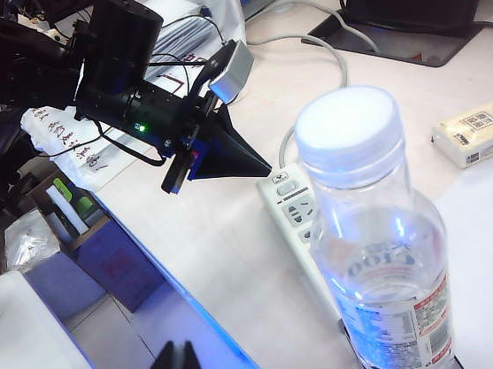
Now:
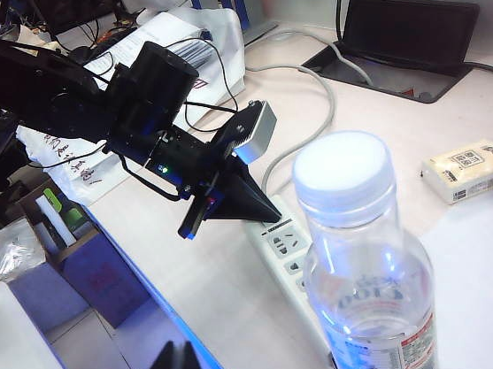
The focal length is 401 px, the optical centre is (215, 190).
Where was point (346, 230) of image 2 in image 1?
[352, 191]
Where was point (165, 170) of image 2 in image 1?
moved
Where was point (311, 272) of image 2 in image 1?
[320, 239]
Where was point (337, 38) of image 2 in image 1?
[340, 6]
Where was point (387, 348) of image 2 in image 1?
[399, 312]
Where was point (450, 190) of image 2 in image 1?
[462, 154]
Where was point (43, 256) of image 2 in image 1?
[57, 245]
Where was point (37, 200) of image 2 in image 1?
[47, 190]
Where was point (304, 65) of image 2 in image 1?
[307, 34]
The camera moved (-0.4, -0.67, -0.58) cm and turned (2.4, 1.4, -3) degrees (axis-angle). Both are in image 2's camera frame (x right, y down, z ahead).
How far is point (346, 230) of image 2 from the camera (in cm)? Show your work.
Match in image 1: (352, 191)
Lens distortion: small
Without the rotation = (352, 191) rotated by (-2.4, -1.4, 3) degrees = (341, 215)
Shift in y = 215 - 230 = -15 px
Pixels from centre = 215 - 190 = 25 px
Depth = (focal length × move down - pixels from centre × move ahead) / shift = (401 × (-0.67) - 25 × (-0.58)) / (-15) = (-268.67 - (-14.5)) / (-15) = -254.17 / (-15) = 16.9 cm
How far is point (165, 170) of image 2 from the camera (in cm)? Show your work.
Match in image 1: it moved, so can't triangulate
Depth ≈ 41.8 cm
